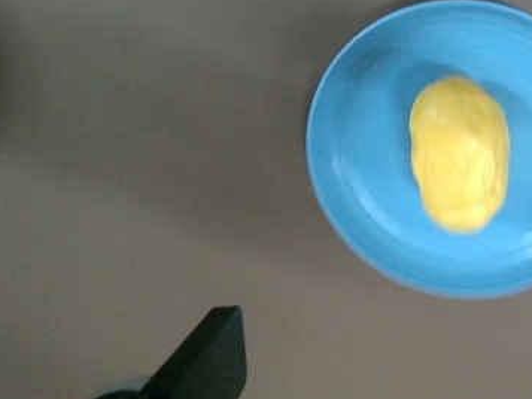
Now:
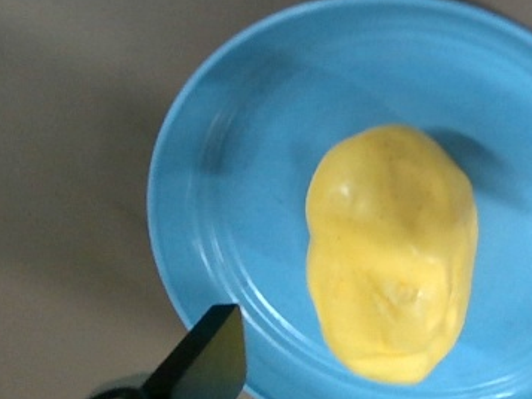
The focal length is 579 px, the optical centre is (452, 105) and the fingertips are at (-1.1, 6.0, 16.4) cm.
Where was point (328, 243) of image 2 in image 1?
[425, 143]
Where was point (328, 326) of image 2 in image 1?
[427, 192]
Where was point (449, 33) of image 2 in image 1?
[485, 21]
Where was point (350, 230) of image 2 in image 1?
[438, 133]
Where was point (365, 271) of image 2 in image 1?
[448, 156]
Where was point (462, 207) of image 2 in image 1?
[500, 122]
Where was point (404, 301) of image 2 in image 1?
[471, 171]
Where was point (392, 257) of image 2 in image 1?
[463, 146]
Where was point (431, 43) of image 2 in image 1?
[475, 28]
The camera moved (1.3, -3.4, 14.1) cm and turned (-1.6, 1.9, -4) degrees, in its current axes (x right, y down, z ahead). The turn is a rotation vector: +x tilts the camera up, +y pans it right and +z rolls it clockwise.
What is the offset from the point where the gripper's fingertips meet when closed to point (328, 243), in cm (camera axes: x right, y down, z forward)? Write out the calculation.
Same point in image 1: (425, 143)
Lens distortion: small
Corrected for the turn = (425, 143) rotated by (1.6, -1.9, 4) degrees = (404, 124)
Shift in y = 124 - 243 = -119 px
Pixels from centre = 124 - 105 = 19 px
Depth = (focal length * move down - pixels from centre * move ahead) / shift = (579 * (-3.4) - 19 * 14.1) / (-119) = (-1968.6 - 267.9) / (-119) = -2236.5 / (-119) = 18.8 cm
Right of the camera = (x - centre x) * depth / focal length = (328 - 452) * 18.8 / 579 = -4.0 cm
Down from the camera = (y - centre y) * depth / focal length = (243 - 105) * 18.8 / 579 = 4.5 cm
Offset = (right, down, depth) - fingertips = (-4.0, 4.5, 18.8) - (-1.1, 6.0, 16.4) = (-2.9, -1.5, 2.4) cm
Is that point where the fingertips would close? no
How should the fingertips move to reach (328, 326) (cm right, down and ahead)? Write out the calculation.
Same point in image 1: (427, 192)
Lens distortion: small
Corrected for the turn = (427, 192) rotated by (1.6, -1.9, 4) degrees = (402, 173)
Shift in y = 173 - 326 = -153 px
Pixels from centre = 173 - 105 = 68 px
Depth = (focal length * move down - pixels from centre * move ahead) / shift = (579 * (-3.4) - 68 * 14.1) / (-153) = (-1968.6 - 958.8) / (-153) = -2927.4 / (-153) = 19.1 cm
Right of the camera = (x - centre x) * depth / focal length = (328 - 452) * 19.1 / 579 = -4.1 cm
Down from the camera = (y - centre y) * depth / focal length = (326 - 105) * 19.1 / 579 = 7.3 cm
Offset = (right, down, depth) - fingertips = (-4.1, 7.3, 19.1) - (-1.1, 6.0, 16.4) = (-3.0, 1.3, 2.7) cm
Is that point where the fingertips would close? no
